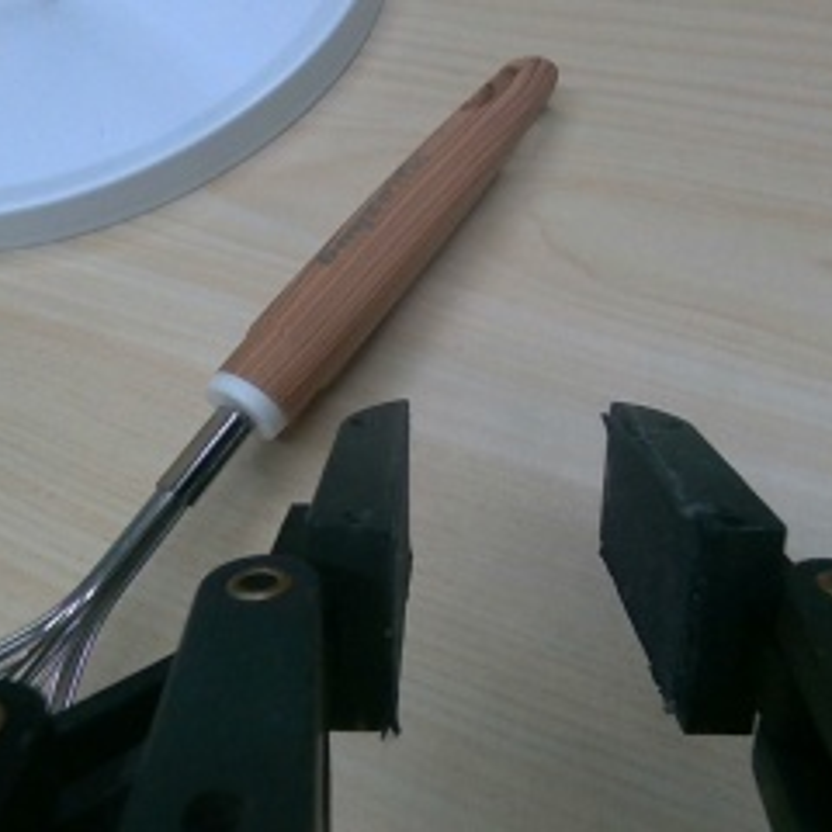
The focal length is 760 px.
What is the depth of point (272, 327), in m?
0.152
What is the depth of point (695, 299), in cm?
16.7
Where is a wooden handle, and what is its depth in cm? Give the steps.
Position in the image: (324, 317)
Edge pixels: (359, 212), (423, 264)
Apparent size = sqrt((423 - 359)^2 + (264 - 212)^2) = 82 px
True size: about 1.8 cm
Depth = focal length * true size / apparent size = 760 * 1.8 / 82 = 16.7 cm
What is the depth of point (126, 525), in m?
0.160
